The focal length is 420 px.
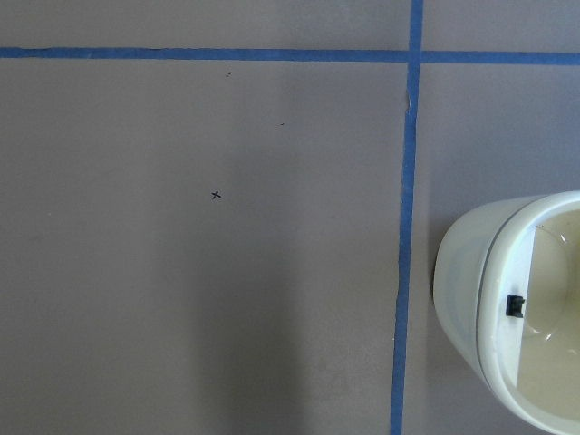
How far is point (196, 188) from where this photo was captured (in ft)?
1.226

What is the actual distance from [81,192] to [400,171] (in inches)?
11.27

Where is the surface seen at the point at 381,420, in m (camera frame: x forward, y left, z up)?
(0.365, -0.079, -0.179)

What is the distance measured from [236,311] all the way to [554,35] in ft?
1.176

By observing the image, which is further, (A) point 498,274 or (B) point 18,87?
(B) point 18,87

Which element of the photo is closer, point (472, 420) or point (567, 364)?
point (567, 364)

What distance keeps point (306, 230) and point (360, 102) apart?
0.120m

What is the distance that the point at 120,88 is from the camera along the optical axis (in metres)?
0.377

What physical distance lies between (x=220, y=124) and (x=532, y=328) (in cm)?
31.8

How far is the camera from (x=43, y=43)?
1.254ft

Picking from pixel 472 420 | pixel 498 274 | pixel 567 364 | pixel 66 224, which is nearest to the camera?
pixel 498 274

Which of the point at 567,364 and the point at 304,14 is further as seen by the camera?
the point at 304,14

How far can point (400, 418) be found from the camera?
36.4cm

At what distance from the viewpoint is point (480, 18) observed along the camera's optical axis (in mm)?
353

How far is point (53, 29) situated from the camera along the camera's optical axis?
381mm

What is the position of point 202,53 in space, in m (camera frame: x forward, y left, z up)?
(0.370, 0.078, 0.143)

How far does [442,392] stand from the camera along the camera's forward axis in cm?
36.1

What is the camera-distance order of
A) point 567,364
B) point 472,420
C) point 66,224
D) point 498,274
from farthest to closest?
point 66,224 > point 472,420 > point 567,364 > point 498,274

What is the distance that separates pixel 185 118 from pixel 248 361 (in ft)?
0.734

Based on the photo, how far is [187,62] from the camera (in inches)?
14.66

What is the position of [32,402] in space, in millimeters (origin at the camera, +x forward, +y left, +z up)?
(389, 242, -175)

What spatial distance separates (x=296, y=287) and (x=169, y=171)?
15.3 cm

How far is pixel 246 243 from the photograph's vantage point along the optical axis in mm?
371
